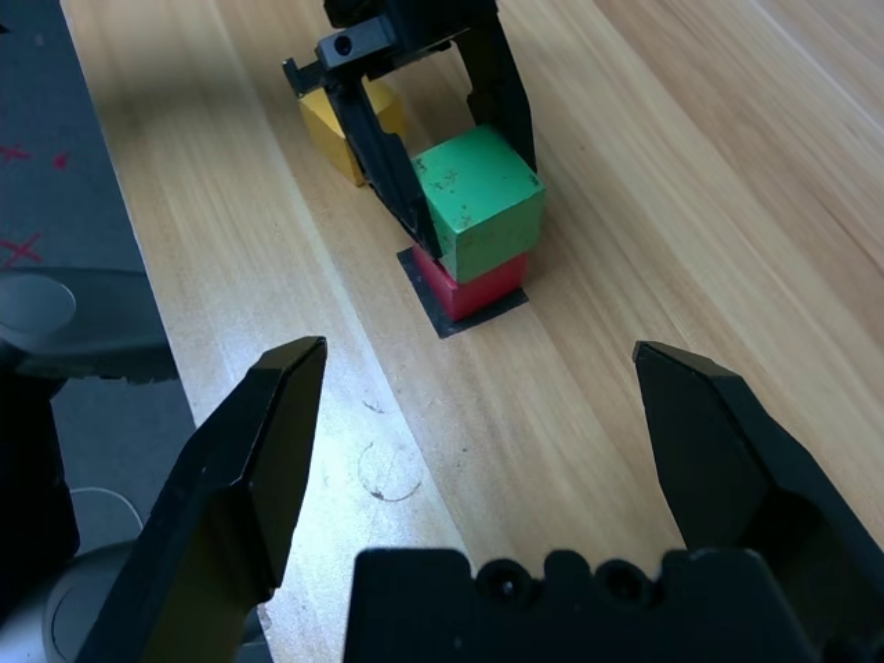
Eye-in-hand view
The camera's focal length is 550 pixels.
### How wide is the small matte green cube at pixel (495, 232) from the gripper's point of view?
It measures about 4.3 centimetres.

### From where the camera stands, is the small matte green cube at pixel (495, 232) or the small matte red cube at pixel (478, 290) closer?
Should be the small matte green cube.

